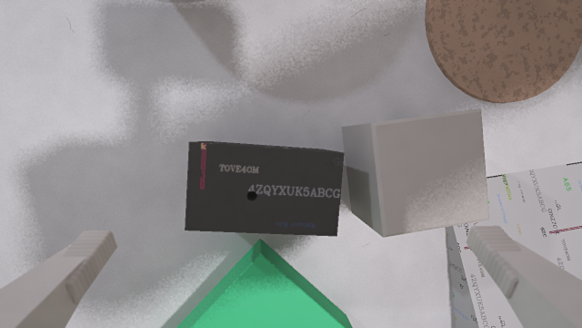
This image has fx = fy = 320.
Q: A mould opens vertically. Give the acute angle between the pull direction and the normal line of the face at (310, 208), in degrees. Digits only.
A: 0
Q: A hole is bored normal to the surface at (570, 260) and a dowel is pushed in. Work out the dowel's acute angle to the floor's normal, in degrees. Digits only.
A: 16
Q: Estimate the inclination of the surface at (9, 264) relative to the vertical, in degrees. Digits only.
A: 90
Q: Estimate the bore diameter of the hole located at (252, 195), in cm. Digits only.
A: 0.4
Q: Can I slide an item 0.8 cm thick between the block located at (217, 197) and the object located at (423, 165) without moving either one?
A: Yes
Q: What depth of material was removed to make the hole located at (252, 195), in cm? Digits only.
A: 0.7
